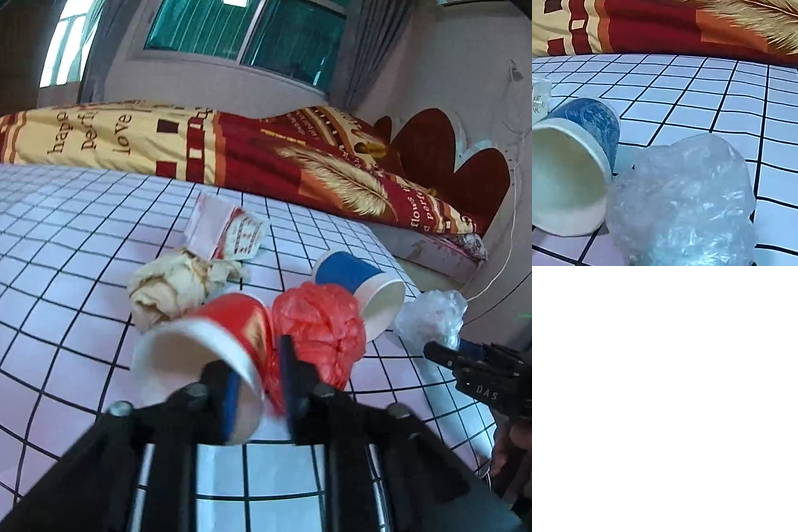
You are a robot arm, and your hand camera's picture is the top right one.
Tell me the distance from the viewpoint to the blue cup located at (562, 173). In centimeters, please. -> It's roughly 15.6 cm from the lens.
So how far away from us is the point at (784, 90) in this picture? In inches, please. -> 12.8 in.
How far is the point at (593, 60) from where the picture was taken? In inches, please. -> 17.8 in, roughly.
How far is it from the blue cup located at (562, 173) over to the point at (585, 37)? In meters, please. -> I get 0.407 m.
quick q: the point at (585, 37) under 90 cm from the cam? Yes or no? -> yes
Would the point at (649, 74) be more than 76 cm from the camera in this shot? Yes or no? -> no
